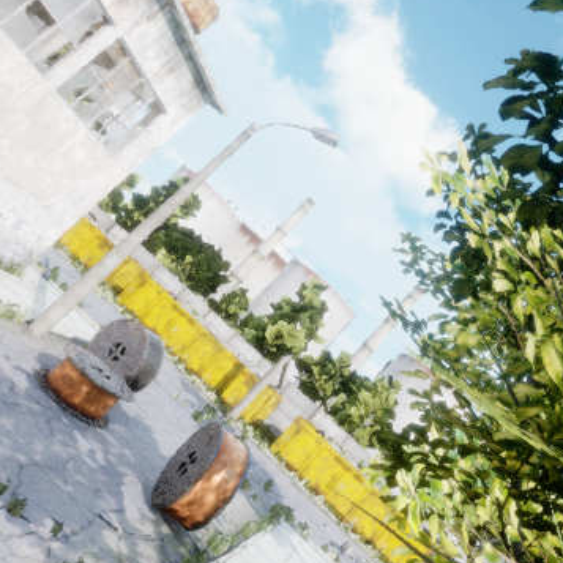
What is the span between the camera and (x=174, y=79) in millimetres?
19046

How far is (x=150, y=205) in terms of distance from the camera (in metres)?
46.3

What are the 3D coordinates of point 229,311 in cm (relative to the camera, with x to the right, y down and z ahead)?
(-483, 312, 5181)

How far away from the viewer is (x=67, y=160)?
18.1 metres

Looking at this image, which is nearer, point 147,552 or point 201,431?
point 147,552

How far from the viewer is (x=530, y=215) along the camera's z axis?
2.43m

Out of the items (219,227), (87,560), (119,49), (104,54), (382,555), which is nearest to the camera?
(87,560)

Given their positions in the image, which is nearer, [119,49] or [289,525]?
[289,525]

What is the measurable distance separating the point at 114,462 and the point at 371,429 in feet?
92.4

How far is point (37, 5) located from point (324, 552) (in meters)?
25.4

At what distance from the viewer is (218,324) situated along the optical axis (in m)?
40.5

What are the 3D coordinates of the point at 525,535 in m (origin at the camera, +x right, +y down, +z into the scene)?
(1.77, 1.85, 3.39)

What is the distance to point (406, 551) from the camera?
4.15 m

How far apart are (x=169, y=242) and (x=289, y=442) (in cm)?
2324

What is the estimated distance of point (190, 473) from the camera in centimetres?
1067

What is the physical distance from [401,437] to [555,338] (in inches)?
53.0

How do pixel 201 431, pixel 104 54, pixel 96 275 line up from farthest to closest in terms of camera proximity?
pixel 104 54, pixel 96 275, pixel 201 431

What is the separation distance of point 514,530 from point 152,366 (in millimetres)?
13283

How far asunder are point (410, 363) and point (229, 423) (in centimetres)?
4534

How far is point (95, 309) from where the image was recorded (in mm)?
26347

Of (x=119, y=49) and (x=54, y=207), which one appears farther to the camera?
(x=119, y=49)

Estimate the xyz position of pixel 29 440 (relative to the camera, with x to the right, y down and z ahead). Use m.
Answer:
(-4.35, 2.84, 9.58)

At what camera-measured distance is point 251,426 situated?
29.5 metres
